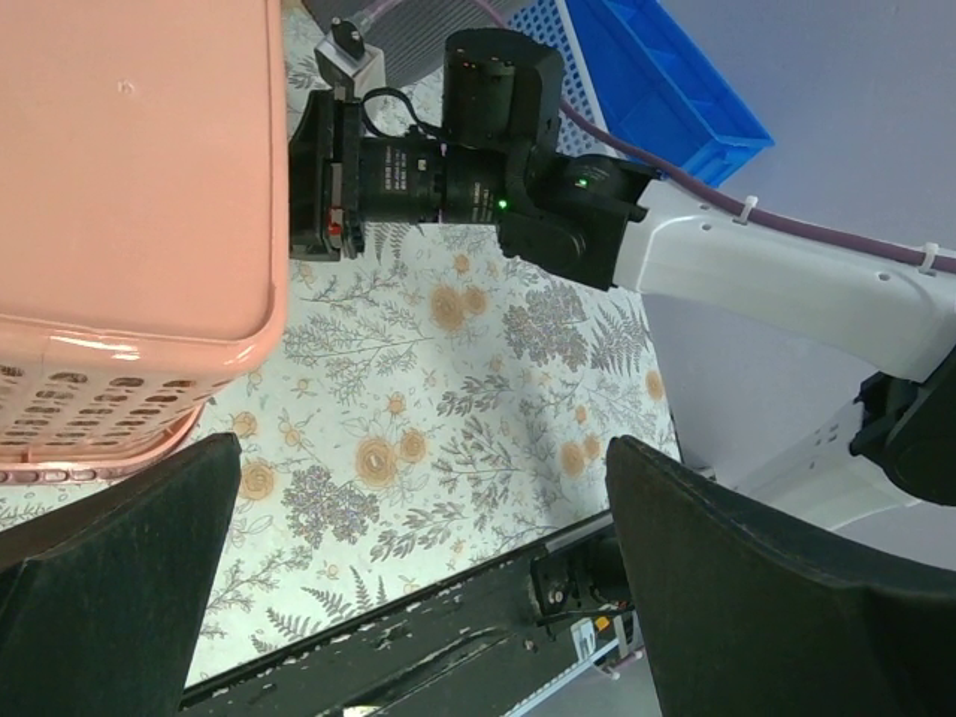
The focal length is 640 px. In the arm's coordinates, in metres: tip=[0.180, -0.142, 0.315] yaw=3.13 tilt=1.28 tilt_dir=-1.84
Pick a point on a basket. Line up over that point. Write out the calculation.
Basket: at (45, 223)
Where the gripper would land: (89, 521)
Offset right in the picture ≈ -0.070 m
Offset up in the picture ≈ 0.094 m
Picture right, in the arm's axes = (cos(yaw), sin(yaw)) = (cos(3.13), sin(3.13)) = (-1.000, 0.012)
Picture up, in the arm's axes = (-sin(yaw), cos(yaw)) = (-0.012, -1.000)
Move = offset right * picture right + offset up * picture up = -0.070 * (-1.000, 0.012) + 0.094 * (-0.012, -1.000) = (0.069, -0.095) m
New position = tip + move = (0.180, -0.142) + (0.069, -0.095) = (0.249, -0.237) m
Distance to move = sqrt(0.069^2 + (-0.095)^2) = 0.117 m
Lined up already (within 0.02 m)? 0.117 >= 0.02, so no
